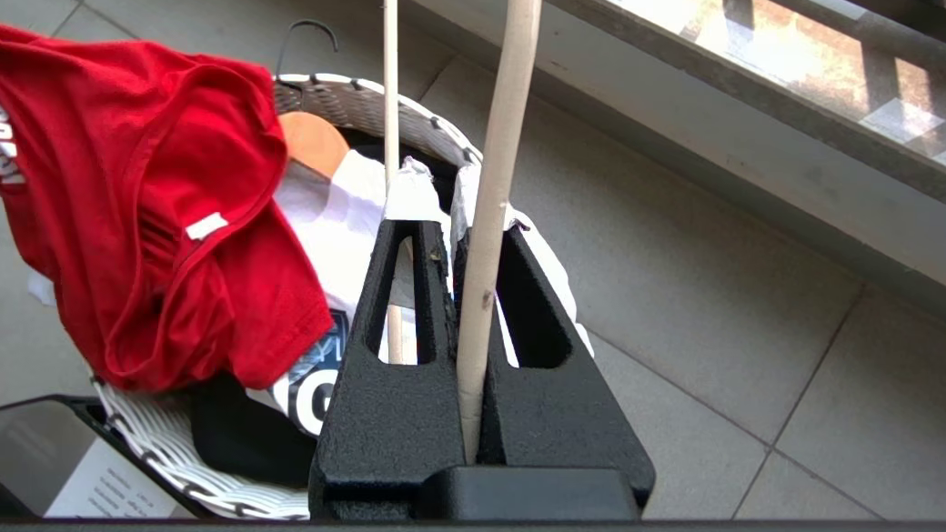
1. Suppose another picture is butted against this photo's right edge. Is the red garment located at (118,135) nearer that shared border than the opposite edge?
no
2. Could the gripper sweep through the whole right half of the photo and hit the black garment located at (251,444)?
no
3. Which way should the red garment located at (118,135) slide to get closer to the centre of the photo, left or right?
right
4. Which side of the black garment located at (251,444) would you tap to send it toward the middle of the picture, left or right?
left
